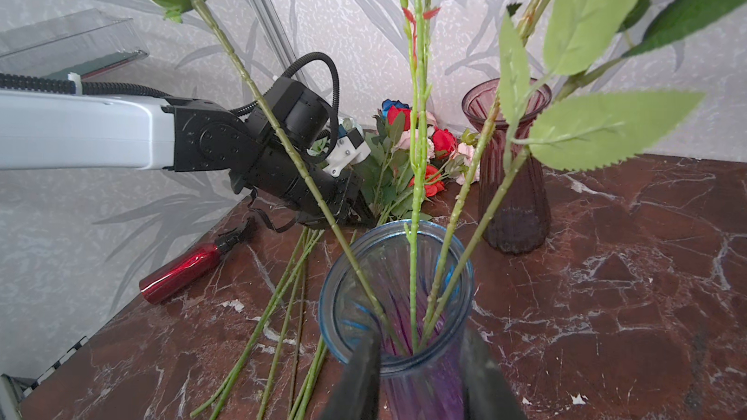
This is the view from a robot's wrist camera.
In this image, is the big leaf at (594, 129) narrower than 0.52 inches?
no
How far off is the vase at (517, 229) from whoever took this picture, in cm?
Estimated at 41.8 centimeters.
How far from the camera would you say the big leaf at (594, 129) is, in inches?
Its depth is about 4.7 inches.
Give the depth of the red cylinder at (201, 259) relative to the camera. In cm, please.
Maybe 55.2 centimeters.
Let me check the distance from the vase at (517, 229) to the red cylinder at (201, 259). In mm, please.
Best guess: 534 millimeters.
